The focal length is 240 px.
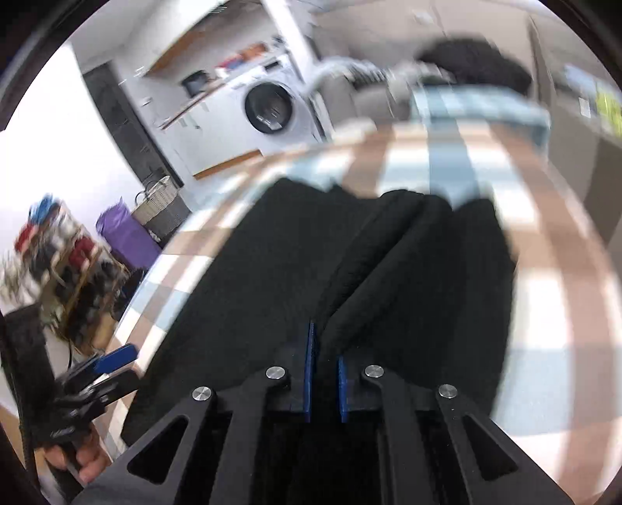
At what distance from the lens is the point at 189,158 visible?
2615mm

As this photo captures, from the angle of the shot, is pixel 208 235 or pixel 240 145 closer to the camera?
pixel 208 235

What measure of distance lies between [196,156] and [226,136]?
2.230ft

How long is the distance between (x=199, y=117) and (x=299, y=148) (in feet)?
8.353

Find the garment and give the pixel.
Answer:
(389, 256)

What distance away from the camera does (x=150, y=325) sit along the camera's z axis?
25.9 centimetres

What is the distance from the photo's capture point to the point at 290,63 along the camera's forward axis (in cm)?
145.3

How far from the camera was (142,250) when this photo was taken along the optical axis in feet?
4.432

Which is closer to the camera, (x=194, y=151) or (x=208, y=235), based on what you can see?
(x=208, y=235)

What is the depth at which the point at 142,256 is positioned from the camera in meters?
1.350

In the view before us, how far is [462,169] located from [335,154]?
229 mm

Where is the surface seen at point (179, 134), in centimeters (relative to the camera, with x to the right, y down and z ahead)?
(-183.2, -170.9, 233.3)

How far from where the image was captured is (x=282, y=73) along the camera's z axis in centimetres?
153.5

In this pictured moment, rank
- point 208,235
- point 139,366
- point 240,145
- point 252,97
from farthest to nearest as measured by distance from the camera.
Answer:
point 240,145, point 252,97, point 208,235, point 139,366

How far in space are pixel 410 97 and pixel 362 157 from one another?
1393 mm

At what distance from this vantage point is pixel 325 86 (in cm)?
137.9

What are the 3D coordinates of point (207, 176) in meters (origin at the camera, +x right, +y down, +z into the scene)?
(-1.535, -1.231, 2.810)

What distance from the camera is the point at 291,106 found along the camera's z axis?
170.9 centimetres
